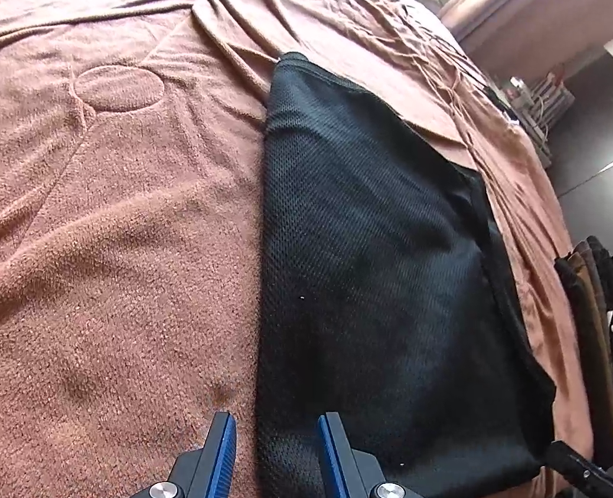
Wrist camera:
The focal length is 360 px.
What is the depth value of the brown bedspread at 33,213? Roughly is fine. 5 inches
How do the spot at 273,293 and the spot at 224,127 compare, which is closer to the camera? the spot at 273,293
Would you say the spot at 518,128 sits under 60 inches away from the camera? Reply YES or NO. YES
